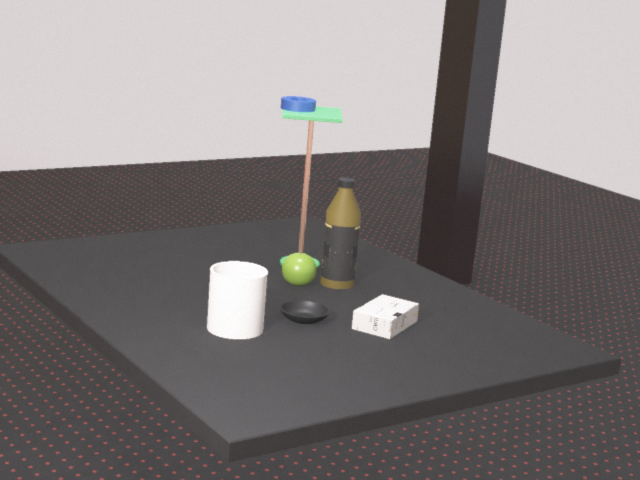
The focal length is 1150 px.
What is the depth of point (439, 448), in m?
3.492
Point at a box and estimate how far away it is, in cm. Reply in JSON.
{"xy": [385, 316], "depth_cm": 186.3}
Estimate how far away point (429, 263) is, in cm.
511.7
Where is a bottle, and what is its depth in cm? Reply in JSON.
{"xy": [341, 238], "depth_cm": 205.7}
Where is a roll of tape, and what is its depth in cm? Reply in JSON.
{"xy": [298, 104], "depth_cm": 209.4}
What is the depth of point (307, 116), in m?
2.068
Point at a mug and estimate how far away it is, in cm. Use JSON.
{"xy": [237, 300], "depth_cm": 178.4}
